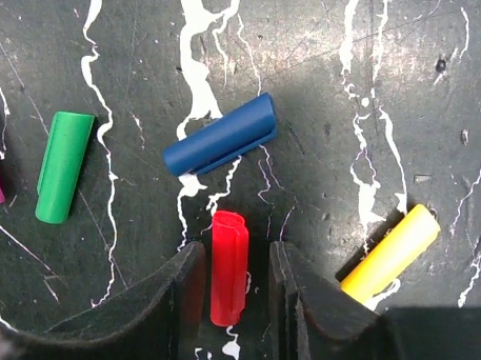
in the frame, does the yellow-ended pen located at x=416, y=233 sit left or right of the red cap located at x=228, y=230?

right

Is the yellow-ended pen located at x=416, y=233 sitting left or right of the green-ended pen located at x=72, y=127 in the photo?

right

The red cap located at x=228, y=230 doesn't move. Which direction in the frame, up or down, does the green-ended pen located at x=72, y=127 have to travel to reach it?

down

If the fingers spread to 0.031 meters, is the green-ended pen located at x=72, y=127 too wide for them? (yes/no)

no

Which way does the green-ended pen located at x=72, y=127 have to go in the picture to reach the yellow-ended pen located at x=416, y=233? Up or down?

down

